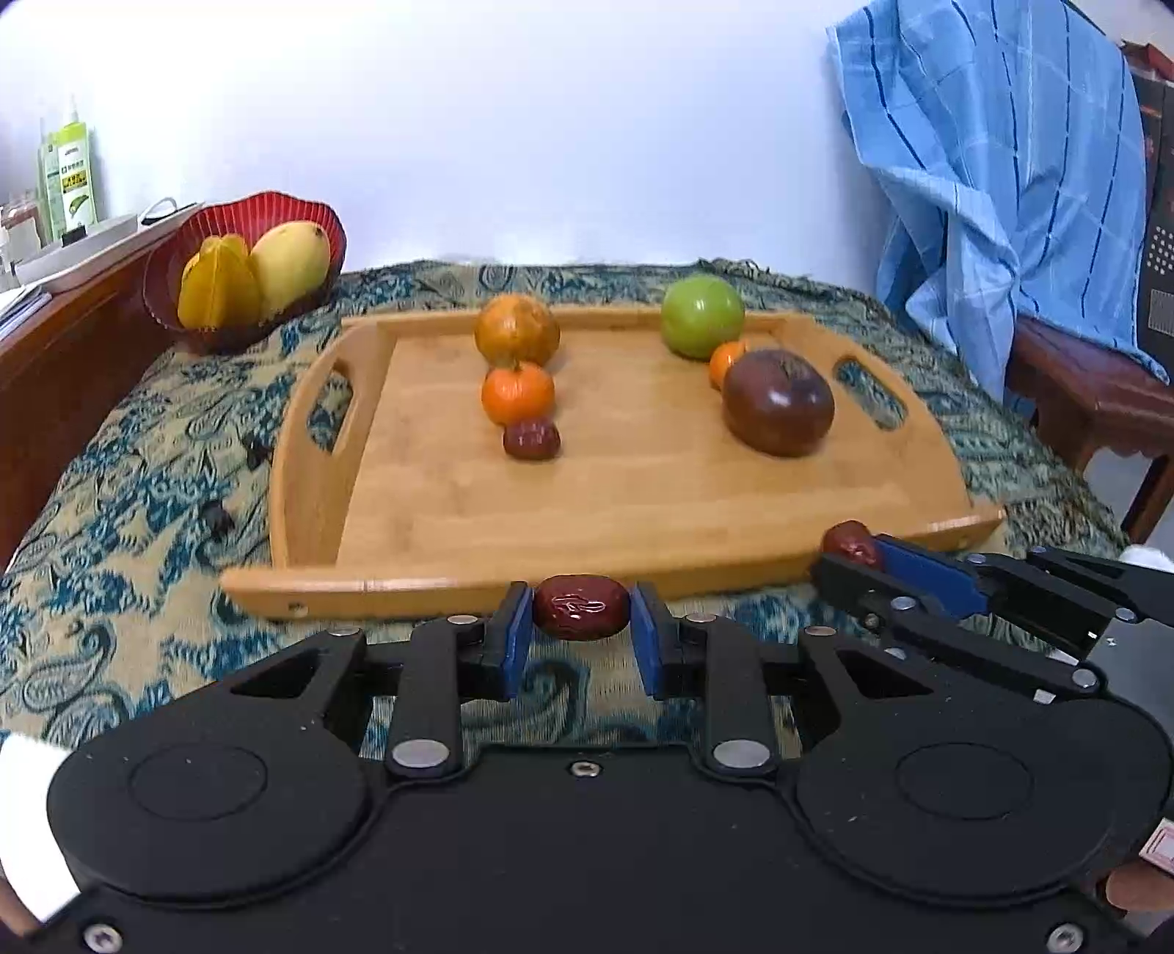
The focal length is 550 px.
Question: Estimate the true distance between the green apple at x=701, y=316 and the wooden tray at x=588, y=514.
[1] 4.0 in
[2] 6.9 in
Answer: [2] 6.9 in

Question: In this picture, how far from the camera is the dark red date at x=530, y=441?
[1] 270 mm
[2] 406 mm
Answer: [1] 270 mm

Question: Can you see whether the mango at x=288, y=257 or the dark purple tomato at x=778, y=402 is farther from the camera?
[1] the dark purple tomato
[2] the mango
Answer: [2] the mango

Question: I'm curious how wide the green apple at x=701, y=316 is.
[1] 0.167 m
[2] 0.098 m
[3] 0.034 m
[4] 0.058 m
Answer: [4] 0.058 m

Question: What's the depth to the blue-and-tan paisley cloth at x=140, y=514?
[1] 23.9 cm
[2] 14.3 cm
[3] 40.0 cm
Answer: [1] 23.9 cm

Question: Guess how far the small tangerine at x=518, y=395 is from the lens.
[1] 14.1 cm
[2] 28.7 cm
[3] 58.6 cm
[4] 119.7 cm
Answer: [2] 28.7 cm

